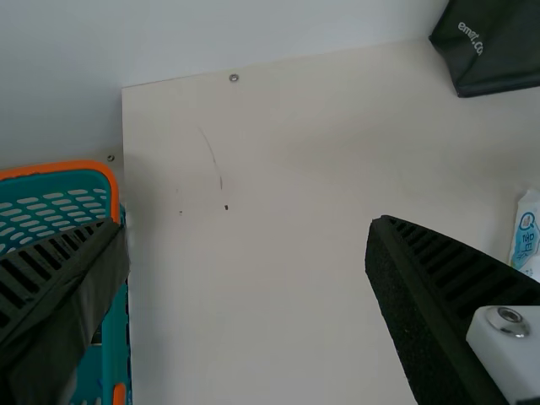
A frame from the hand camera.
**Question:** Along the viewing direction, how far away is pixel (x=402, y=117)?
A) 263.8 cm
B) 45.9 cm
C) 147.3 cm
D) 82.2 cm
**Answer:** B) 45.9 cm

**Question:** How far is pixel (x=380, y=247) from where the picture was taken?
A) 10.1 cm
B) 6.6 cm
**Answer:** A) 10.1 cm

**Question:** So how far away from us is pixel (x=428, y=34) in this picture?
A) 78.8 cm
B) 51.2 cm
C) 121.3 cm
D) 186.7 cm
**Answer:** B) 51.2 cm

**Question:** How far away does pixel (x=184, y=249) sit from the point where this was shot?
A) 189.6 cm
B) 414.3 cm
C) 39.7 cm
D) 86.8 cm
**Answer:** C) 39.7 cm

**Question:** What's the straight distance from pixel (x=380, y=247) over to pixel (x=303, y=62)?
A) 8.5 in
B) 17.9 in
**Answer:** B) 17.9 in

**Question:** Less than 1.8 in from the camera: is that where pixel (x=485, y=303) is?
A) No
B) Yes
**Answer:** A) No

